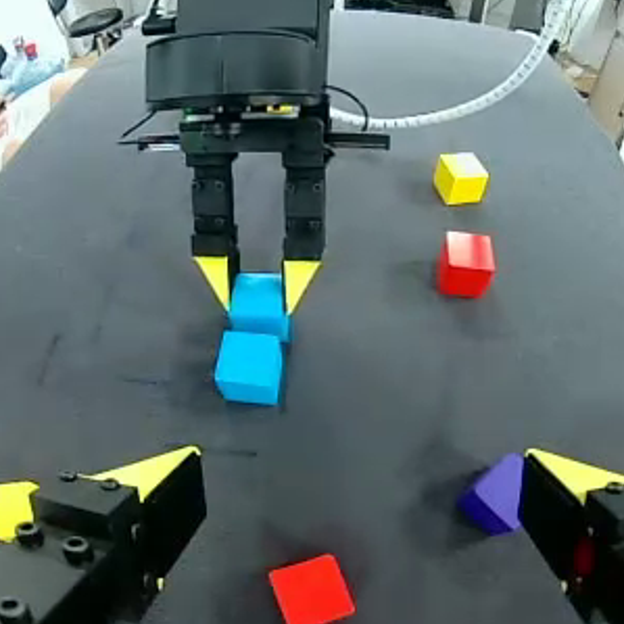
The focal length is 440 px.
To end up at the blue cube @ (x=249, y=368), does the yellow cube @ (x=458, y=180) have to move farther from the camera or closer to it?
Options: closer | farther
closer
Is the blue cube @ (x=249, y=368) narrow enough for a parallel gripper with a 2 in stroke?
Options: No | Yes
Yes
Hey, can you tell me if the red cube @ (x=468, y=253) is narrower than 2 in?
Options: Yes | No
Yes
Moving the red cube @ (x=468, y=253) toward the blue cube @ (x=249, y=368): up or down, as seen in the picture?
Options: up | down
down
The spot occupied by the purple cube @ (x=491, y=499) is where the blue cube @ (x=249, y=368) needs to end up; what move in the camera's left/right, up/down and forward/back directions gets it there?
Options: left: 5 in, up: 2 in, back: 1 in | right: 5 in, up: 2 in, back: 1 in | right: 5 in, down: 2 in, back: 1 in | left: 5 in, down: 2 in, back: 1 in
right: 5 in, down: 2 in, back: 1 in
